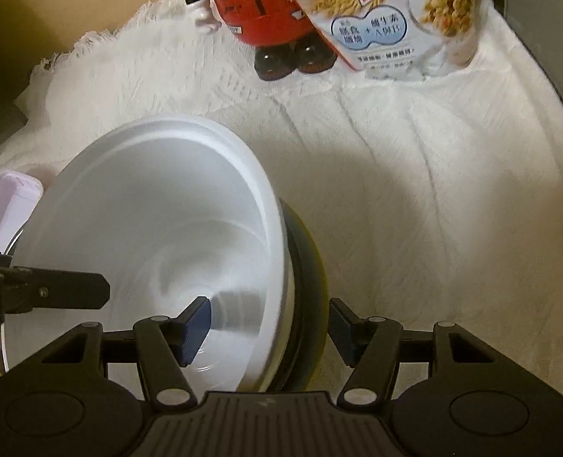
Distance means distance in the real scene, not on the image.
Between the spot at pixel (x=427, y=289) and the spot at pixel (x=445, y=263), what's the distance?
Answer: About 1.9 cm.
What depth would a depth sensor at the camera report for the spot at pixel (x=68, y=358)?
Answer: About 6.4 cm.
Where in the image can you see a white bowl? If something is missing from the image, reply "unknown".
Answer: (x=160, y=230)
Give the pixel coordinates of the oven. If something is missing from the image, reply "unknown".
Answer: unknown
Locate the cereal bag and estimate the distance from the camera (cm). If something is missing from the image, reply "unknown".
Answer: (x=394, y=5), 18.2 cm
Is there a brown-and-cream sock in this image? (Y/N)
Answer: N.
